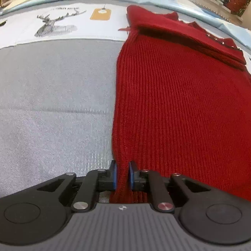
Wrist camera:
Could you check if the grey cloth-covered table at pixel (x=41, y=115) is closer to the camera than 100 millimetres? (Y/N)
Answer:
N
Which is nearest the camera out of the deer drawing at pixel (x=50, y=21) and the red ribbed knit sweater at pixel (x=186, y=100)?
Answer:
red ribbed knit sweater
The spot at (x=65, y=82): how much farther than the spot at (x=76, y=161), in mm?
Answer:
52
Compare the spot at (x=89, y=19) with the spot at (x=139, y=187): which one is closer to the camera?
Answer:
spot at (x=139, y=187)
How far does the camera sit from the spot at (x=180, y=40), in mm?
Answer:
321
